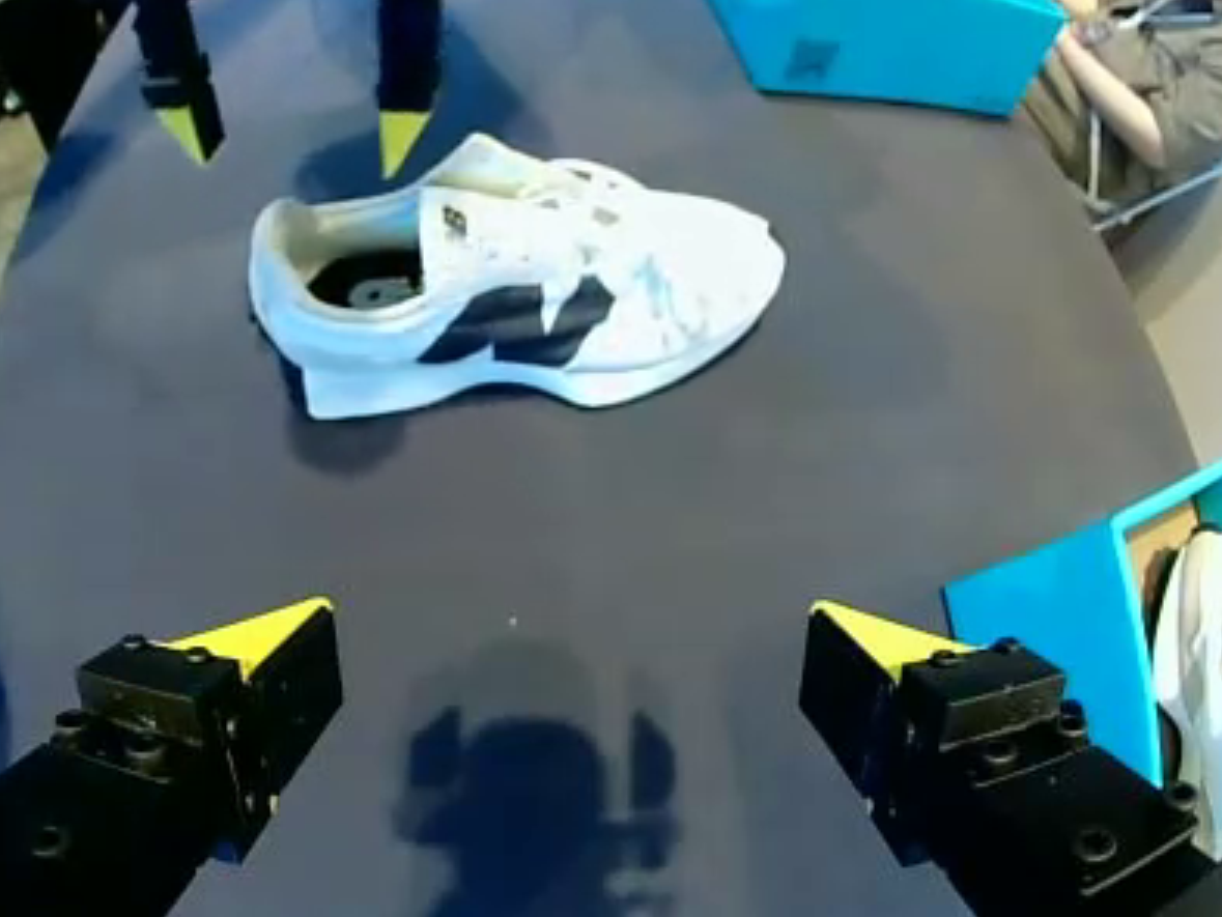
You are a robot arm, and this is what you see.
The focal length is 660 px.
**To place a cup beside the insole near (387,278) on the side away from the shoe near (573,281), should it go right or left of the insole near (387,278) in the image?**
Left.

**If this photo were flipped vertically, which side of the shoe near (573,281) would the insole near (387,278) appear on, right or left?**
Left.

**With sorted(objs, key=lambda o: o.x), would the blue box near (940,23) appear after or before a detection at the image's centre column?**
After.

